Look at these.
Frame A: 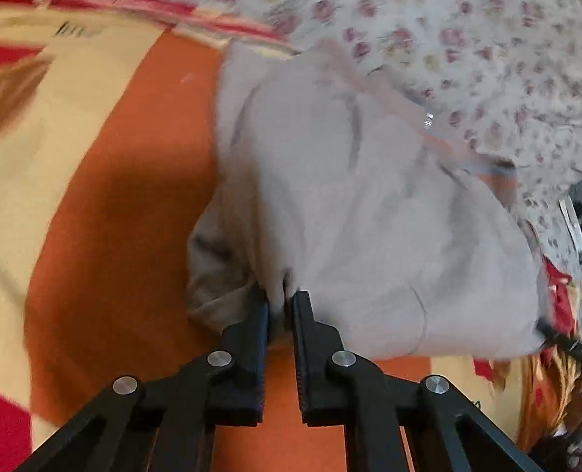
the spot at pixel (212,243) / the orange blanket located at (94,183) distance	7.0 centimeters
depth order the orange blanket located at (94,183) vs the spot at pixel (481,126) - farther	the spot at pixel (481,126)
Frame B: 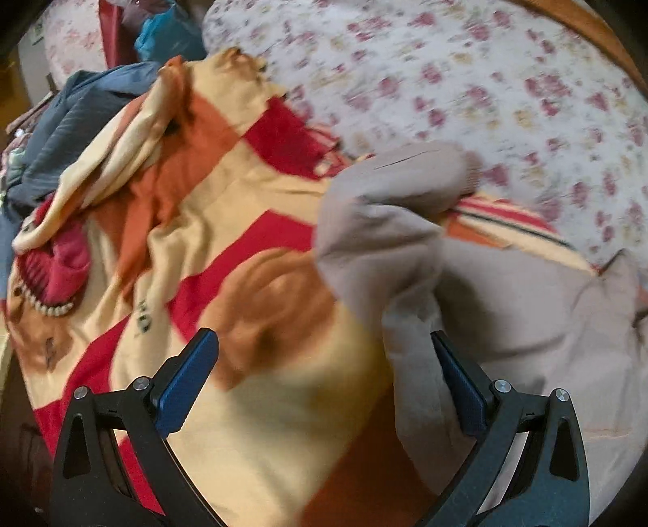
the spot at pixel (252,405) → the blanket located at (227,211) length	19.8 centimeters
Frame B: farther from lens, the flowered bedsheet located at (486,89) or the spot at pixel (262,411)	the flowered bedsheet located at (486,89)
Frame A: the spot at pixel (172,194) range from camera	15.1 centimeters
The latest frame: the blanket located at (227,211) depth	24.9 centimeters
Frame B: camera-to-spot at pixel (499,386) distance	6.1 centimeters
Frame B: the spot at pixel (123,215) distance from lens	18.6 centimeters
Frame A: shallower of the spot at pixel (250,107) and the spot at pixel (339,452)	the spot at pixel (339,452)
